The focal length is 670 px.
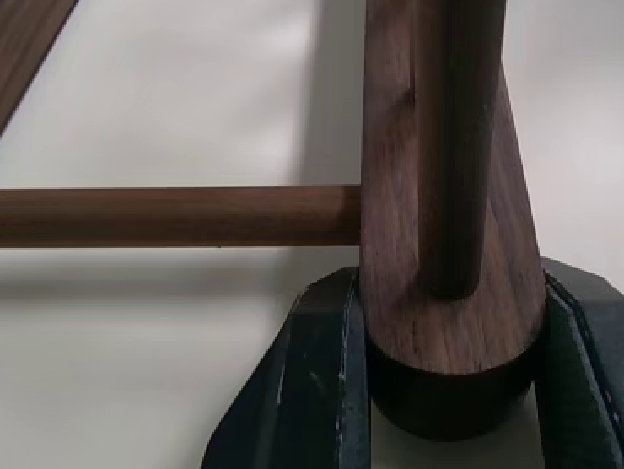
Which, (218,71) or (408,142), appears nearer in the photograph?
(408,142)

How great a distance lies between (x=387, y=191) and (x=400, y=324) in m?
0.023

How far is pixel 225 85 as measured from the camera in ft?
0.545

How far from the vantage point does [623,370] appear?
65mm

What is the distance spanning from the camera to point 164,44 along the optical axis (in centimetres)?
18.1

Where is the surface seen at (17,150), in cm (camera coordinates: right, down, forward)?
(-6.8, -2.0, 16.2)

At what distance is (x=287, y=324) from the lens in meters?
0.079

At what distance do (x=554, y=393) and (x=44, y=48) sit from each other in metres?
0.156

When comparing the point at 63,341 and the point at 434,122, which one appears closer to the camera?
the point at 434,122

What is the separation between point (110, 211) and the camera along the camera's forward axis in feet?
0.359

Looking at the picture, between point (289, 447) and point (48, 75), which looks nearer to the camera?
point (289, 447)

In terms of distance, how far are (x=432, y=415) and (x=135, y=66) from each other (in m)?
0.129

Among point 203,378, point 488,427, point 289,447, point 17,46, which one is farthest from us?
point 17,46

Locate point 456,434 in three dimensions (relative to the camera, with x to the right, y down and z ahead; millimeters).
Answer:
(20, 27, 88)

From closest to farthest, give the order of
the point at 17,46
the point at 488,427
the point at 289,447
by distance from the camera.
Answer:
the point at 289,447
the point at 488,427
the point at 17,46

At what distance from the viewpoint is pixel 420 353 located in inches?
3.08

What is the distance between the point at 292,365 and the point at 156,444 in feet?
0.158

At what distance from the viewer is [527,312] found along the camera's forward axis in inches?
3.14

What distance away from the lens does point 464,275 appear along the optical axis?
7.9 centimetres

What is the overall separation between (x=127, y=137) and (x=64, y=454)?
0.248ft

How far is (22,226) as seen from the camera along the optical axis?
113mm

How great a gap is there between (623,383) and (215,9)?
158mm

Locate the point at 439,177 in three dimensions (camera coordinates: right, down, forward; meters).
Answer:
(0.014, -0.006, 0.070)
